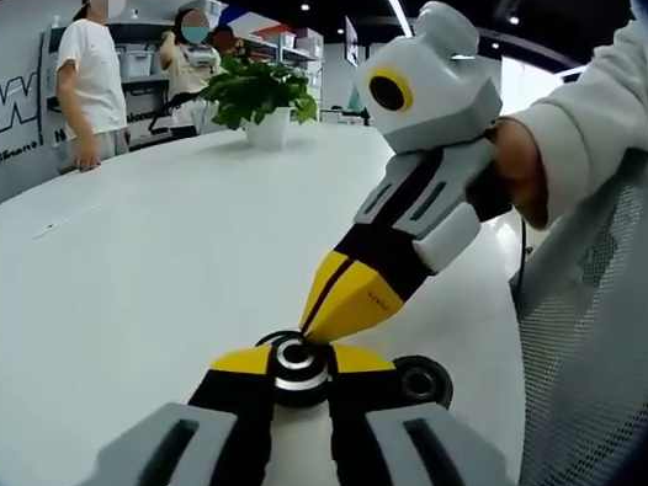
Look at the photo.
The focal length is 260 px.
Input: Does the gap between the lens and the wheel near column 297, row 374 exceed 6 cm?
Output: yes
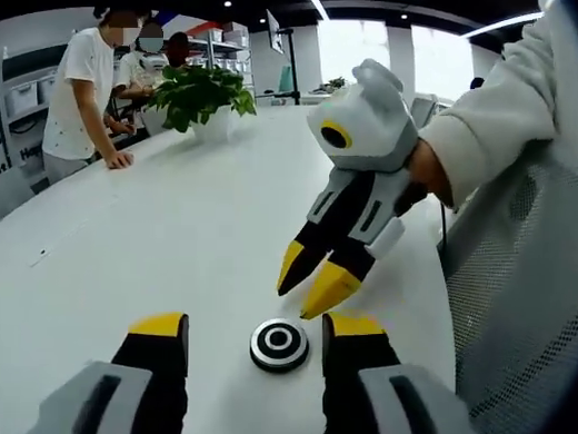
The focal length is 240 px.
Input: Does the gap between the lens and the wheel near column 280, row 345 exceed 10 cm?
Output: yes
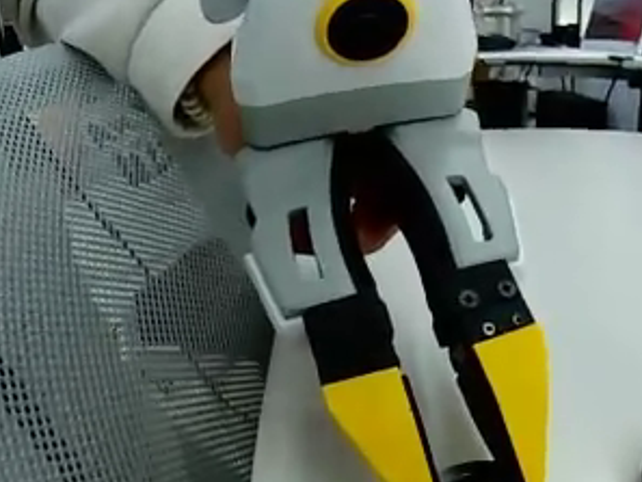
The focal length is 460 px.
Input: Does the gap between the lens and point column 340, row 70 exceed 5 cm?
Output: yes
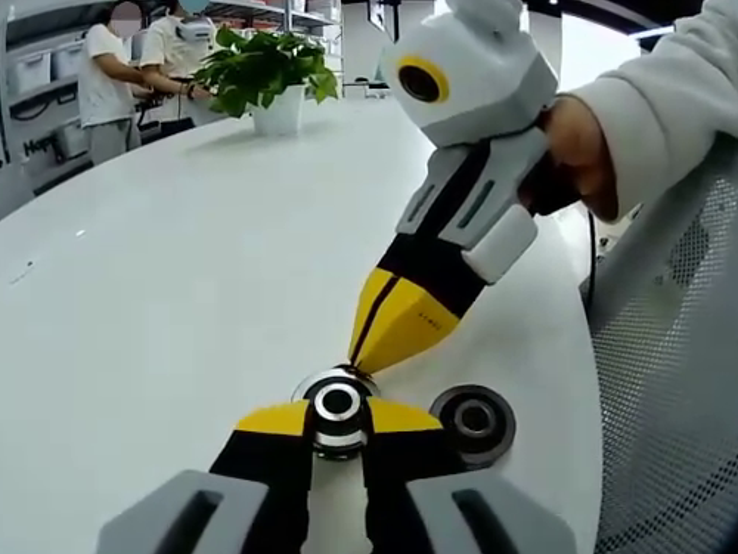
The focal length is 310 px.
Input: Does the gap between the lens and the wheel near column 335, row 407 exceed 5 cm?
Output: yes
